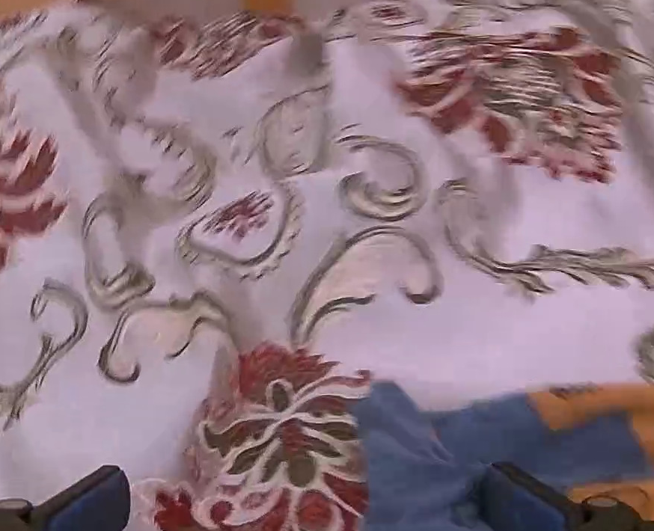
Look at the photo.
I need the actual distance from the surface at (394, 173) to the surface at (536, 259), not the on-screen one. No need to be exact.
8cm
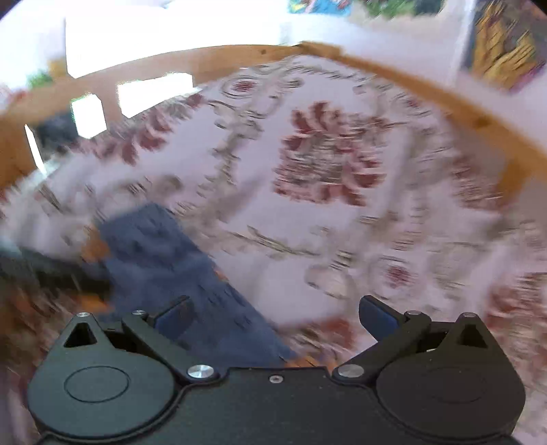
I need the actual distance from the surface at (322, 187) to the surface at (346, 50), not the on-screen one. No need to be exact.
49cm
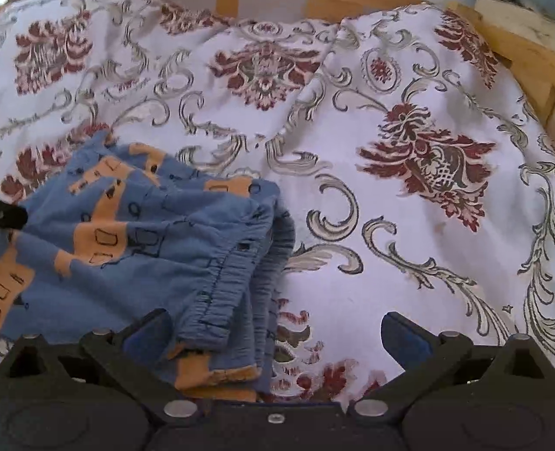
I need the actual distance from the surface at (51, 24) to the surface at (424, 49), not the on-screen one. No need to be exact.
62cm
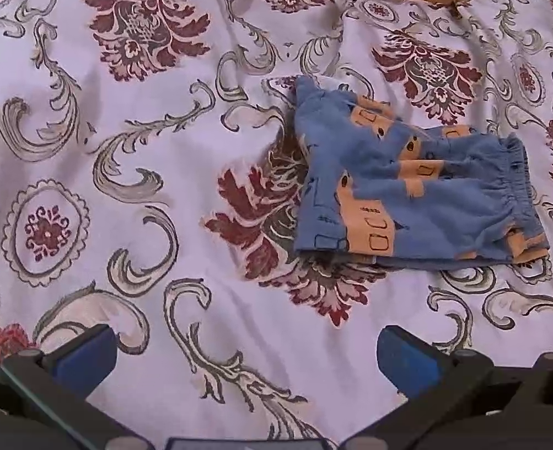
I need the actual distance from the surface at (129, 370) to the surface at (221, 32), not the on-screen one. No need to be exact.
38cm
